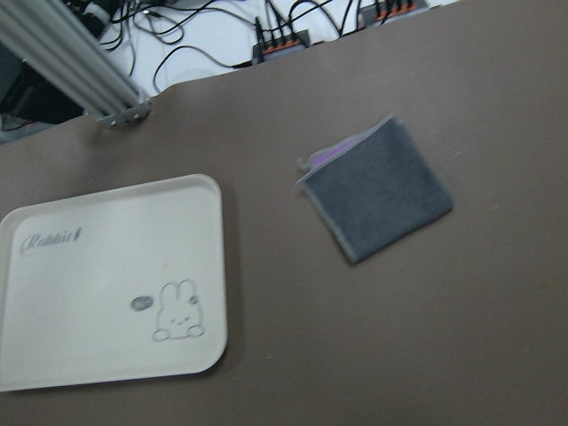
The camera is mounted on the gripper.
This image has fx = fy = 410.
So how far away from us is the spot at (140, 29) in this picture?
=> 73.2 cm.
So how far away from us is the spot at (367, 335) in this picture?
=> 41.2 cm.
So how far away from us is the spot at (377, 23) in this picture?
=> 59.4 cm.
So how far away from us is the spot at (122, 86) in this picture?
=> 49.0 cm.
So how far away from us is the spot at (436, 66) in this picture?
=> 47.8 cm.
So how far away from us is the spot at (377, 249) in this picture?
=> 43.0 cm.
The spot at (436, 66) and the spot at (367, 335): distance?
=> 31.6 cm.
